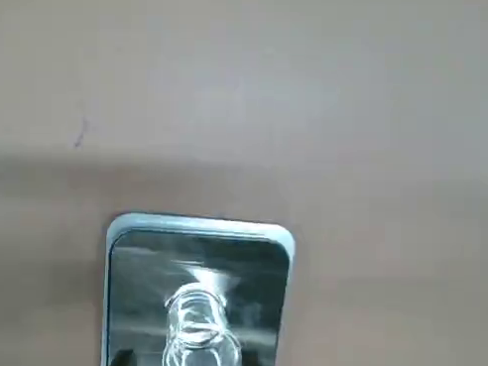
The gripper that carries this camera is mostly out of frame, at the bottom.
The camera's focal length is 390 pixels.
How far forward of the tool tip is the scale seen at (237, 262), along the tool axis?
13.7 centimeters
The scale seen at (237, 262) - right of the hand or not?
yes
